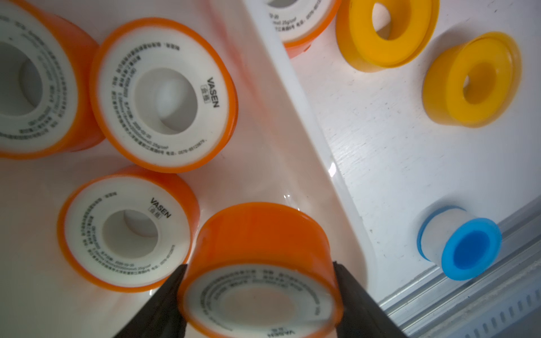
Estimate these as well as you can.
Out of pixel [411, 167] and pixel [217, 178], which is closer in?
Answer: pixel [217, 178]
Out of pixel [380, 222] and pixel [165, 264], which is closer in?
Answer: pixel [165, 264]
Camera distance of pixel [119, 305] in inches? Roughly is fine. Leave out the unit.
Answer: 6
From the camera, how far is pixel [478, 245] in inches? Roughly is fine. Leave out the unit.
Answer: 6
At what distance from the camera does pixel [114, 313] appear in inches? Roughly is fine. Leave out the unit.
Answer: 6
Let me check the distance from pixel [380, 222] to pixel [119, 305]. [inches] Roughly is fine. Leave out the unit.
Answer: 9
